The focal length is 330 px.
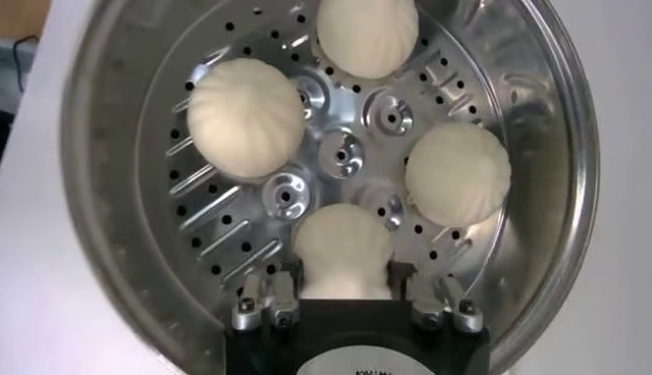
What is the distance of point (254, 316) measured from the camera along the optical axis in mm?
144

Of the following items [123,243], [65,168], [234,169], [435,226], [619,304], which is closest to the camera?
[65,168]

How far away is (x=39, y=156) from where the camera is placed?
1.136ft

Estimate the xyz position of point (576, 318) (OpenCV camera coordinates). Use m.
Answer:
(0.317, 0.166, 0.425)

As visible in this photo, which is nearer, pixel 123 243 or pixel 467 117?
pixel 123 243

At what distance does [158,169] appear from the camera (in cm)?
22.3

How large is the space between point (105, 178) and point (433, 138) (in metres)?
0.206

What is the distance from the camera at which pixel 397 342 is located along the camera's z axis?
0.136 metres

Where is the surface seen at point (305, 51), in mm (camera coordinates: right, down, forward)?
(-19, -105, 255)

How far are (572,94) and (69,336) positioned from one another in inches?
18.71

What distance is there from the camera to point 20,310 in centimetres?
32.6

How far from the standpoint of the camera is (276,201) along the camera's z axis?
238 millimetres

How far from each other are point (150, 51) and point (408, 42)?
0.174 meters

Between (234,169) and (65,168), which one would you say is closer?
(65,168)

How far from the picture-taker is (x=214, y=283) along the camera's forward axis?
0.221 m

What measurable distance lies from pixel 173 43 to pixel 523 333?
285mm

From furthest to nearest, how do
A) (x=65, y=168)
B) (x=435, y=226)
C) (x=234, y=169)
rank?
(x=435, y=226) → (x=234, y=169) → (x=65, y=168)

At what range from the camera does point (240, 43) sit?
24.6 cm

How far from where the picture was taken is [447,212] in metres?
0.235

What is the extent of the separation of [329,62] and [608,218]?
37.6 centimetres

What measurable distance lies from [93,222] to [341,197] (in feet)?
0.497

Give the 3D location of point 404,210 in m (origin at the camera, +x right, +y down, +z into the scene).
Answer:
(0.057, 0.016, 0.255)

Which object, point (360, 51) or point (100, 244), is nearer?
point (100, 244)
